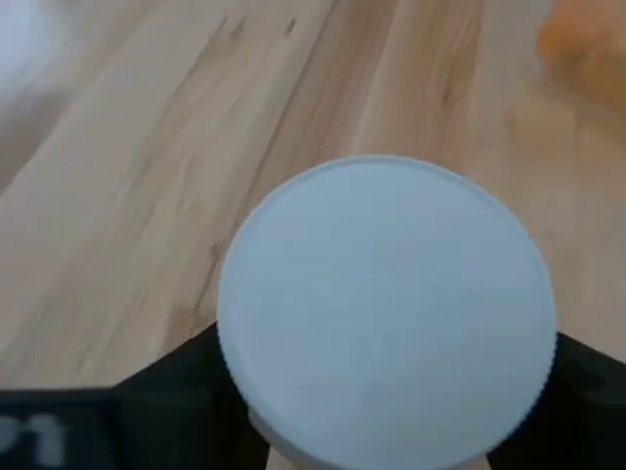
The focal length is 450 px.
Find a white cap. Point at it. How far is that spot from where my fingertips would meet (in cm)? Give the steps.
Where the fingertips would meet: pixel (373, 305), depth ≈ 11.0 cm
White cap: pixel (388, 325), depth ≈ 6.0 cm
Forward = object depth − fingertip depth = 6.0 − 11.0 = -5.0 cm
Right of the fingertips ≈ -0.3 cm
Down from the fingertips ≈ -0.6 cm
Distance = √(forward² + right² + down²) = √((-5.0)² + (-0.3)² + (-0.6)²) = 5.0 cm
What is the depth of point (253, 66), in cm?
22.1
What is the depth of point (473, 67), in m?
0.212
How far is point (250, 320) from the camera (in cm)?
6.2
